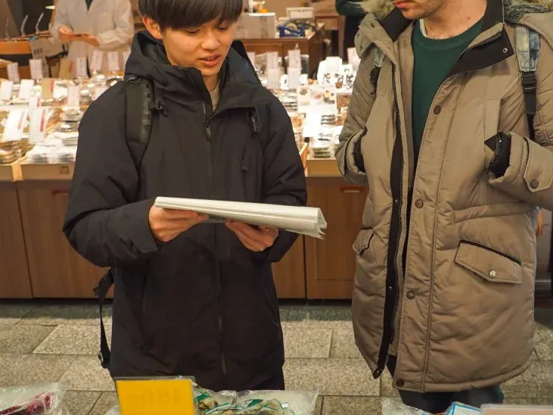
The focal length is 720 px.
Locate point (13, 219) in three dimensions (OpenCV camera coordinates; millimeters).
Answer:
(-1431, 64, 4029)

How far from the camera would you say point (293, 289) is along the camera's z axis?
156 inches

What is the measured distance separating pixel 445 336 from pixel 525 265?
262 millimetres

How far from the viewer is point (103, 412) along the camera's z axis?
3.10 metres

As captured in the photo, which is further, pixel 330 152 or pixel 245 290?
pixel 330 152

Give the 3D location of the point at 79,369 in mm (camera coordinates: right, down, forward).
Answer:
(-922, 755, 3468)

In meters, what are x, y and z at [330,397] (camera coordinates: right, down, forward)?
(0.24, 0.82, 3.14)

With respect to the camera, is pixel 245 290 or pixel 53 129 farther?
pixel 53 129

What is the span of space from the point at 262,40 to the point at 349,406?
14.8 feet

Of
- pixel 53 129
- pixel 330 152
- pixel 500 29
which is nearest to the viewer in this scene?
pixel 500 29

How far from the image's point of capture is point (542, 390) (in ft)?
10.1

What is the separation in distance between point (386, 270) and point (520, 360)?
1.39 feet

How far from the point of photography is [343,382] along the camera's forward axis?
3255 mm

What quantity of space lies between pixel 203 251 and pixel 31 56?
6006mm

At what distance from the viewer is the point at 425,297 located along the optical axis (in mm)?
1708

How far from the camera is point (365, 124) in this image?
1.87 metres

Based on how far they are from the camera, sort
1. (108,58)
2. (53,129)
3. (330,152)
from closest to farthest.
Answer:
(330,152) → (53,129) → (108,58)

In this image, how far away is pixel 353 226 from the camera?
12.5ft

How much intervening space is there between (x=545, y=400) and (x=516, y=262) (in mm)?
1569

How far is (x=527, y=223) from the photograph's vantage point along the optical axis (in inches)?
68.2

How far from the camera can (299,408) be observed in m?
1.37

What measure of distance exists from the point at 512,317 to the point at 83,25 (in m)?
5.27

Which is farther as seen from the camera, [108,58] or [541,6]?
[108,58]
